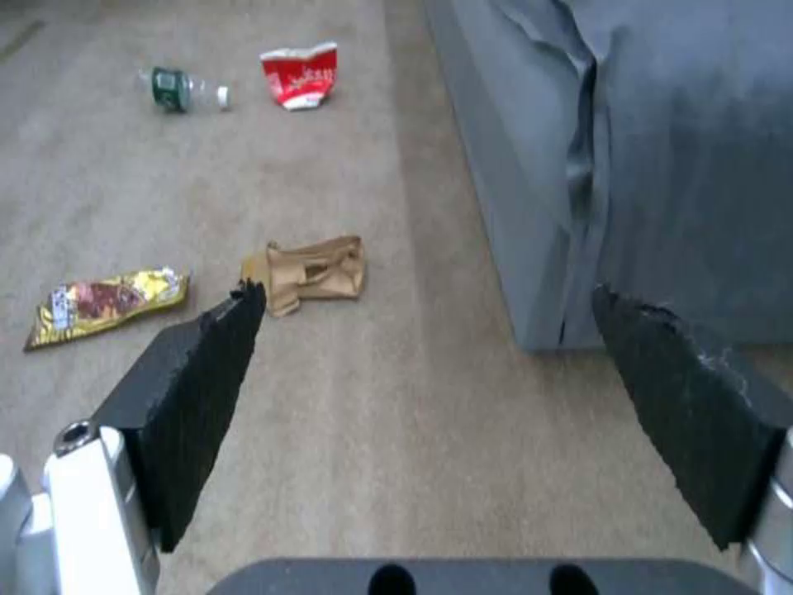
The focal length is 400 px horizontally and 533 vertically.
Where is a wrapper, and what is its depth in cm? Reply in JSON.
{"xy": [83, 308], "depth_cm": 55.2}
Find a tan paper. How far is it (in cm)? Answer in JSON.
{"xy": [329, 269], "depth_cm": 57.8}
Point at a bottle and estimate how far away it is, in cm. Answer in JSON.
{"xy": [178, 92], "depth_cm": 83.6}
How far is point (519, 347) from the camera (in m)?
0.540
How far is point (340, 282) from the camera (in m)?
0.579
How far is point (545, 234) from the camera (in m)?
0.416
